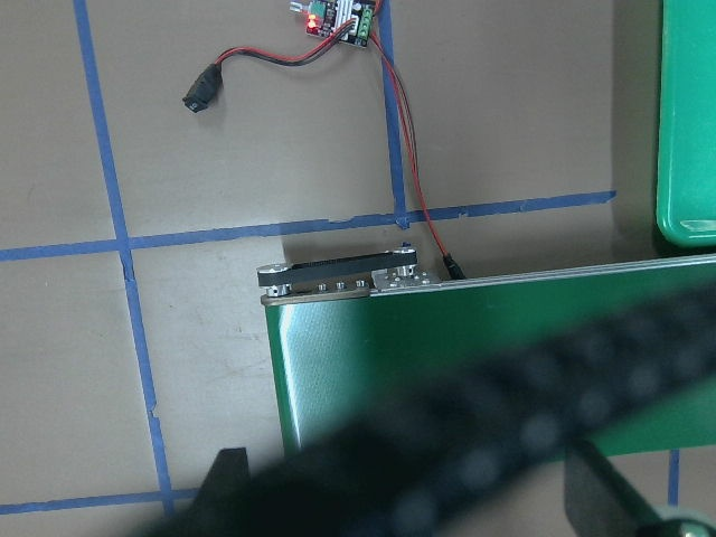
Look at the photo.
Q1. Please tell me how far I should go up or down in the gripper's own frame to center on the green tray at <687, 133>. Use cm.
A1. Move 14.0 cm up.

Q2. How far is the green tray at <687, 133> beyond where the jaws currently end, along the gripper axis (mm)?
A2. 291 mm more.

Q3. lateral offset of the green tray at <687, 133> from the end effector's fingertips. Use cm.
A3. Best guess: 25.8 cm to the right.

